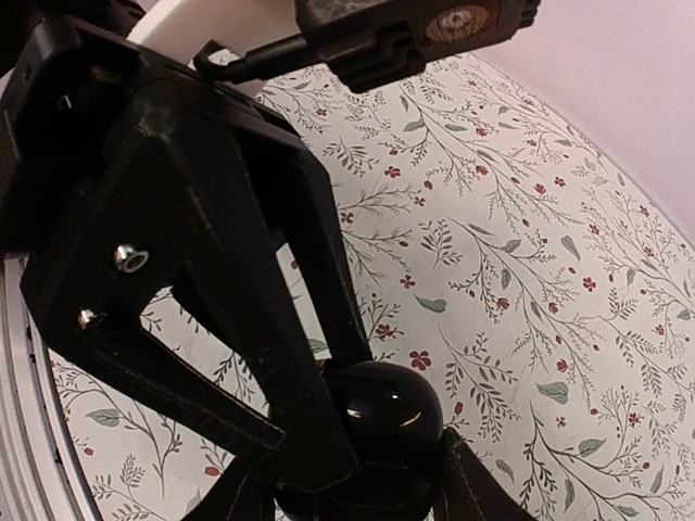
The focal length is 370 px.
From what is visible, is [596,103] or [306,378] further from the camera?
[596,103]

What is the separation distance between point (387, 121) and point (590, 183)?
0.275 meters

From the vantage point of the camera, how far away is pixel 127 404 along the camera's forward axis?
23.4cm

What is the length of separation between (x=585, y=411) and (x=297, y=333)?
0.302m

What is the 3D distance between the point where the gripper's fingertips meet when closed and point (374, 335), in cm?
18.9

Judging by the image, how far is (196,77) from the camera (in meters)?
0.077

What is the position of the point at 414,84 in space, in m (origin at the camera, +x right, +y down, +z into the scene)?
(0.092, -0.246, 0.480)

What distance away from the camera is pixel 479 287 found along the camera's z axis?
31.0cm

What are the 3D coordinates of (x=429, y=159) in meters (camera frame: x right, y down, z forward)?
(0.089, -0.110, 0.394)

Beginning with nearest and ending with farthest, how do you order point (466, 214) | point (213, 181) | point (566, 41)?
point (213, 181)
point (466, 214)
point (566, 41)

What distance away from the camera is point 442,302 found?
301mm

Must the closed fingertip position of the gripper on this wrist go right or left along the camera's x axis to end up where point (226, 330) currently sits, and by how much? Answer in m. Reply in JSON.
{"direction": "left", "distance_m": 0.024}

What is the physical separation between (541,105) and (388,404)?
1.872 ft

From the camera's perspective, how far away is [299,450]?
0.072m

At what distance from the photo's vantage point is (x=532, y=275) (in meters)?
0.321

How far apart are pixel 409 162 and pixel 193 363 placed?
29.0cm

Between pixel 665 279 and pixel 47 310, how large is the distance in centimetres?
51.9

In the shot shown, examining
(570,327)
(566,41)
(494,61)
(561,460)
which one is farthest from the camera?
(494,61)

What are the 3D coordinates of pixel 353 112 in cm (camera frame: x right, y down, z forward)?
(0.6, -17.9, 43.1)

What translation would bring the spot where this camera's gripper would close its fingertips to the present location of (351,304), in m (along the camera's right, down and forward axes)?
(-0.001, -0.040, 0.003)

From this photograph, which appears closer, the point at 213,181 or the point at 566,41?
the point at 213,181

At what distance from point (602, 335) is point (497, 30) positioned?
0.322 meters

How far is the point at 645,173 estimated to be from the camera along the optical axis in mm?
413

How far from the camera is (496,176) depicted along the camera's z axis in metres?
0.388

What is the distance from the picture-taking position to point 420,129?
1.380ft

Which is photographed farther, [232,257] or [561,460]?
[561,460]

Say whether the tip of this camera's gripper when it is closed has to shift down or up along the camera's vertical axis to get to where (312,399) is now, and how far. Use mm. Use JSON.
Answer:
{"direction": "up", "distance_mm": 25}
